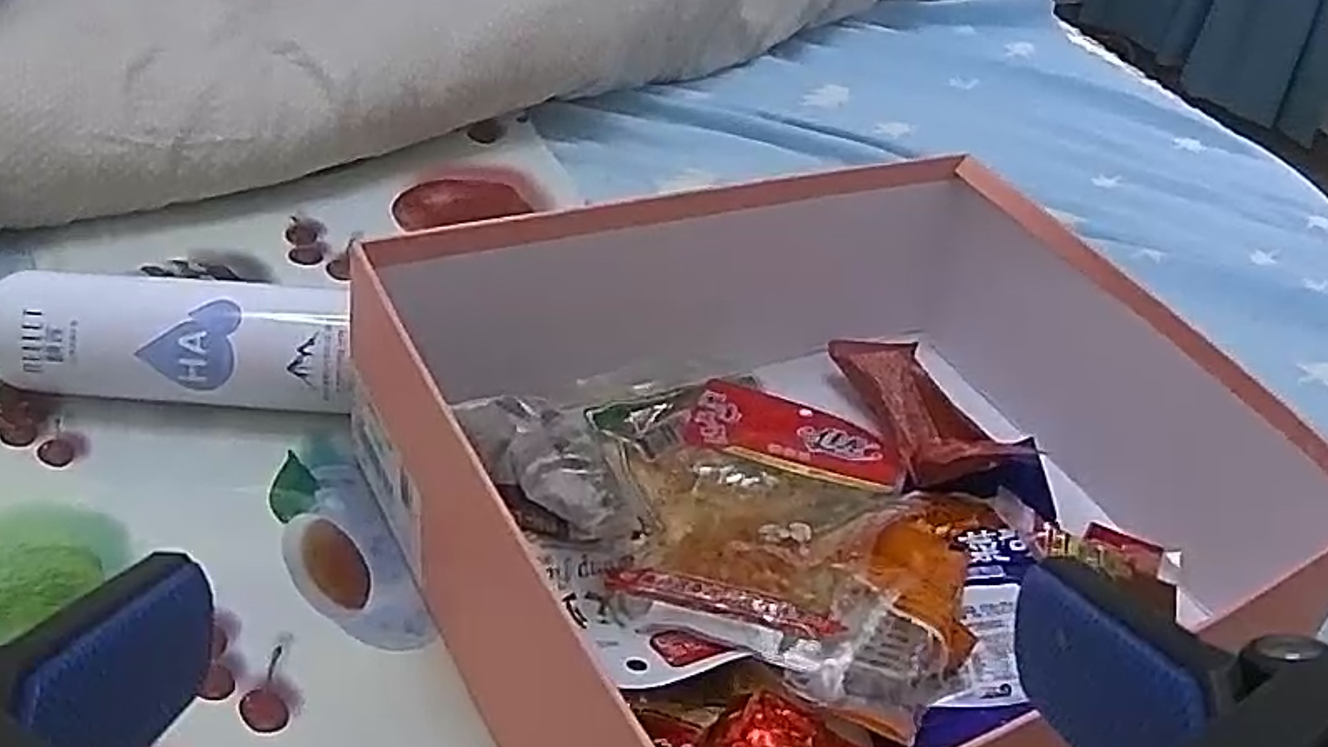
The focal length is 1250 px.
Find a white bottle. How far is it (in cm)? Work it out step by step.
Position in the image: (155, 357)
Opposite edges: (144, 399), (152, 277)
Apparent size = sqrt((152 - 144)**2 + (399 - 277)**2) = 122 px
Physical size ~ 5.7 cm
Depth = focal length * physical size / apparent size = 1250 * 5.7 / 122 = 58.4 cm
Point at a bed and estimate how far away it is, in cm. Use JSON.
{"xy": [1255, 232], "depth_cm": 87.9}
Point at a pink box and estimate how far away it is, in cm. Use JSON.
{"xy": [555, 616], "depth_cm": 36.2}
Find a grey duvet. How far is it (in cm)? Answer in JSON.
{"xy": [289, 15], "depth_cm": 76.1}
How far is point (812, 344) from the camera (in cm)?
67.1
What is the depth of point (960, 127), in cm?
93.1
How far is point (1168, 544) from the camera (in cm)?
55.6
